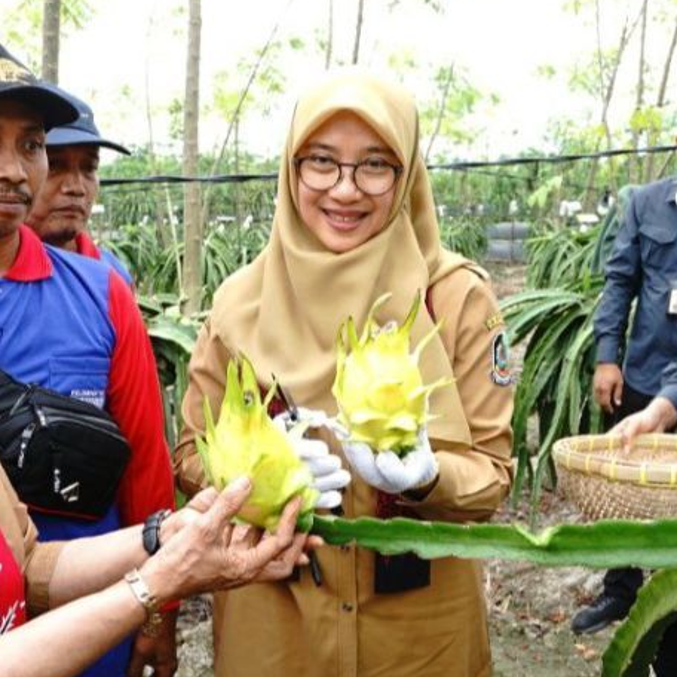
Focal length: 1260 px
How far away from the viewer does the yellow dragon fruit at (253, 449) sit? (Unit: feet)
~3.9 ft
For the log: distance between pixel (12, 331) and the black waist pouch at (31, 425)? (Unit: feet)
~0.5 ft
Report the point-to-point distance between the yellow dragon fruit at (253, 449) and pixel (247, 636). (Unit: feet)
~1.7 ft
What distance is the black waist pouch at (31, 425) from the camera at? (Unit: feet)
~5.1 ft
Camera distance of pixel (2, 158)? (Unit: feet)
~5.5 ft
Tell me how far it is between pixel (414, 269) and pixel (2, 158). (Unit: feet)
~1.8 ft
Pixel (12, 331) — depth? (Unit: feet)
~5.4 ft
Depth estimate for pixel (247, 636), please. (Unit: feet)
~5.4 ft
